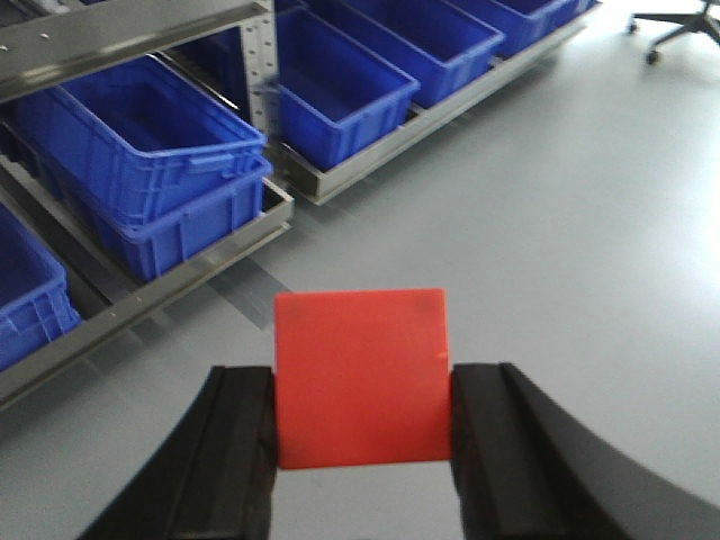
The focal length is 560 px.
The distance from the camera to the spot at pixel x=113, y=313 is 109.9 centimetres.
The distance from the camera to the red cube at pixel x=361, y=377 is 11.3 centimetres.
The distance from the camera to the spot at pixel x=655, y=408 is 120.9 centimetres.
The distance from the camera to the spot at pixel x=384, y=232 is 162.4 centimetres.
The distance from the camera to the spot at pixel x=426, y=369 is 11.4 centimetres.
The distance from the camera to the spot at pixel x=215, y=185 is 114.3 centimetres.
